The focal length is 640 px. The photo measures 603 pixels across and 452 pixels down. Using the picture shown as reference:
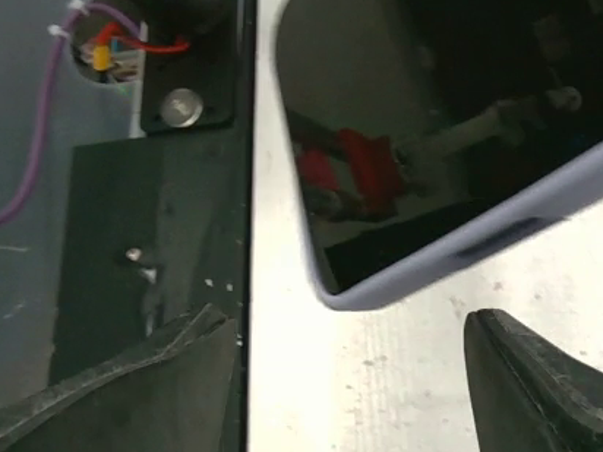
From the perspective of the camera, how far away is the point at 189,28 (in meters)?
0.461

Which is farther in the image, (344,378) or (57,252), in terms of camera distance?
(57,252)

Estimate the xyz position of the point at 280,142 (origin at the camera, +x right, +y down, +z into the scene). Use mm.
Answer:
(-13, -57, 438)

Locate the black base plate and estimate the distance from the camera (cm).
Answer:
(152, 258), 43.3 cm

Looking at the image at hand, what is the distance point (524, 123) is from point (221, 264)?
13.87 inches

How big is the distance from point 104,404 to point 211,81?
39.2 cm

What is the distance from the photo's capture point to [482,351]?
0.129 m

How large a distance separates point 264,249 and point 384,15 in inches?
12.34

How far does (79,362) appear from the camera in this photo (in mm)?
423

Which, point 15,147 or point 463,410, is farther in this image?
point 15,147

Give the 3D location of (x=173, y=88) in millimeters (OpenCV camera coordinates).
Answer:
(-90, -98, 466)

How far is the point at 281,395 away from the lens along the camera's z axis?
38.1 centimetres

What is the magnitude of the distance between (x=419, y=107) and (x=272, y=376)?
310 mm

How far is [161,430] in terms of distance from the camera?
0.099 m

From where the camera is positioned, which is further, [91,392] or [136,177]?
[136,177]

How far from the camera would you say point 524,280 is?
0.360 m

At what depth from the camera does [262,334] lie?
1.303 feet

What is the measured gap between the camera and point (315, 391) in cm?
37.6
